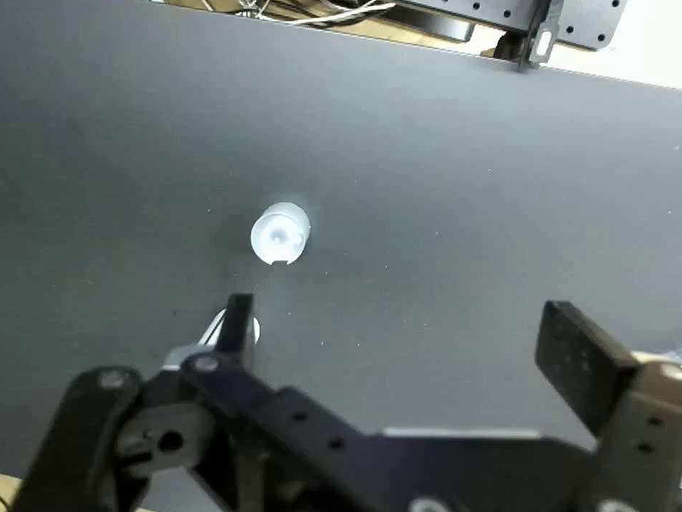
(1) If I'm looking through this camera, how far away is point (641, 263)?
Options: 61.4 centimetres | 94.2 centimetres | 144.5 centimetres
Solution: 61.4 centimetres
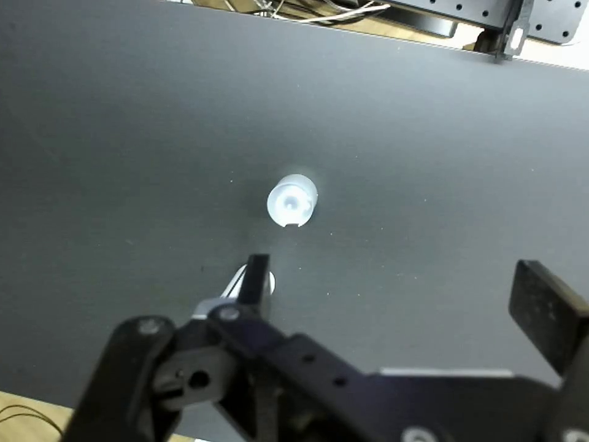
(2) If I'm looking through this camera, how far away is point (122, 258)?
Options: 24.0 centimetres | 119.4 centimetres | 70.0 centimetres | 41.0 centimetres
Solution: 70.0 centimetres
